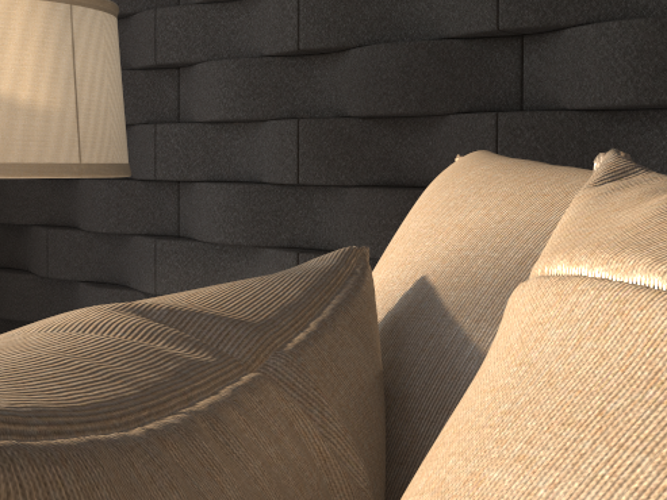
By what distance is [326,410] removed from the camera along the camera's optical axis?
55 cm

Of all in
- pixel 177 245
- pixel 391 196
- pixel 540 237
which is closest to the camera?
pixel 540 237

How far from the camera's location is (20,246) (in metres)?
2.58

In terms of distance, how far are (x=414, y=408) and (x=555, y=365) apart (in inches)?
11.6

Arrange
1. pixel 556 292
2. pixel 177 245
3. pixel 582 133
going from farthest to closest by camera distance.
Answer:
pixel 177 245 → pixel 582 133 → pixel 556 292

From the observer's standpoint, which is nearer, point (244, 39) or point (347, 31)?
point (347, 31)

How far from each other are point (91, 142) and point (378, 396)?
0.94 m

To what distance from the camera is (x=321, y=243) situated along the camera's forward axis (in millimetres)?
1813

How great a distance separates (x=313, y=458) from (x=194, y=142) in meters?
1.55

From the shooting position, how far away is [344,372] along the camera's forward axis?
60 centimetres

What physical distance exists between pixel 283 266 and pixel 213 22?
1.48 feet

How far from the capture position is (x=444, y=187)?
0.84 meters

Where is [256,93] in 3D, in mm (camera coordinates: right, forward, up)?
(-119, 1870, 245)

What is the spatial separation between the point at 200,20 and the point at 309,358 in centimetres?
150

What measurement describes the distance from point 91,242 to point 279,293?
1.74m

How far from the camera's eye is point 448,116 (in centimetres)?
156

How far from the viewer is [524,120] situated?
1438mm

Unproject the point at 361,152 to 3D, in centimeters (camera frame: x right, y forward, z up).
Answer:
(4, 170, 14)

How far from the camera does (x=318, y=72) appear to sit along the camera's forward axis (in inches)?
70.8

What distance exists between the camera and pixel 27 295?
98.7 inches

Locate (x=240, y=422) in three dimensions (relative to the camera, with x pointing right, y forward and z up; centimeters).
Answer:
(-3, 45, -6)

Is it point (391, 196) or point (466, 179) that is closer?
point (466, 179)

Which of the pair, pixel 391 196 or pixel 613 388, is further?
pixel 391 196
